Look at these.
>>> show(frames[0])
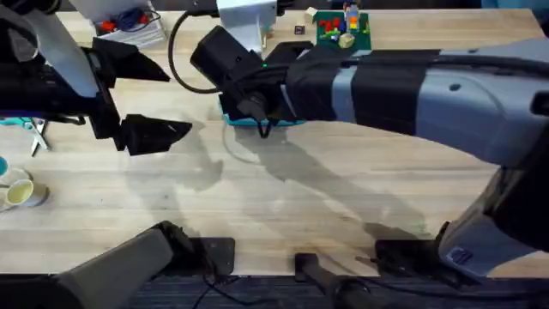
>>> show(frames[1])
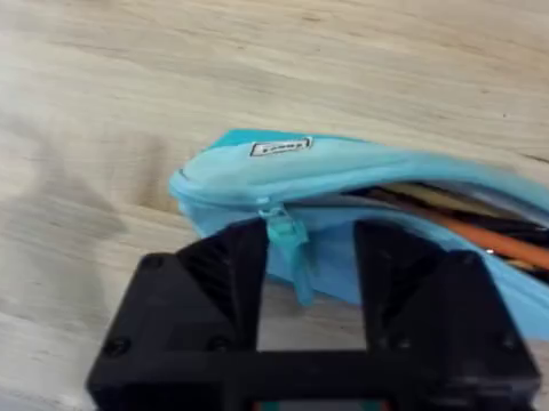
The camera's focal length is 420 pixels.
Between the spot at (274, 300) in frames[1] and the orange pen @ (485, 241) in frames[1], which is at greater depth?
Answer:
the spot at (274, 300) in frames[1]
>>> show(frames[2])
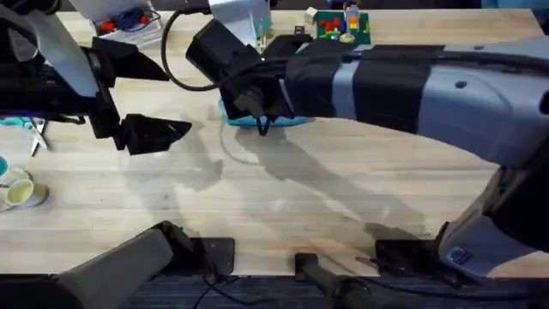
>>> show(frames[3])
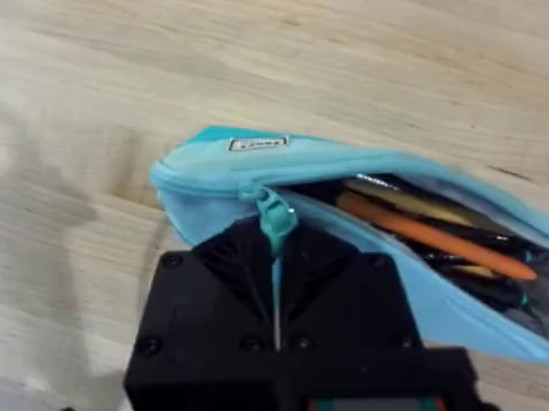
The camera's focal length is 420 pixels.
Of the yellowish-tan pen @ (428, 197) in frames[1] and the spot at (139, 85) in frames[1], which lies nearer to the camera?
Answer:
the yellowish-tan pen @ (428, 197) in frames[1]
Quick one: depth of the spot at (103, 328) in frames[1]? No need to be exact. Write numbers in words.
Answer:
twenty-eight centimetres
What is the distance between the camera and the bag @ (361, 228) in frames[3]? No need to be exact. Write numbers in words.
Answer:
twenty centimetres
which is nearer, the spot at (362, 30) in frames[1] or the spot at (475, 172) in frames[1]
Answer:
the spot at (475, 172) in frames[1]
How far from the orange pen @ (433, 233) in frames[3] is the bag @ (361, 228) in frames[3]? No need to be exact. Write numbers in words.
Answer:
six centimetres
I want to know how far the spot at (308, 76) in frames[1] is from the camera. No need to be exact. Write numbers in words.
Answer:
twenty-seven centimetres
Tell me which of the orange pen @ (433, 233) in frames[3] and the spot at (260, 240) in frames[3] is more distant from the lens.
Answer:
the orange pen @ (433, 233) in frames[3]
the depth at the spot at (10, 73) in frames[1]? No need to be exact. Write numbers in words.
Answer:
thirty centimetres
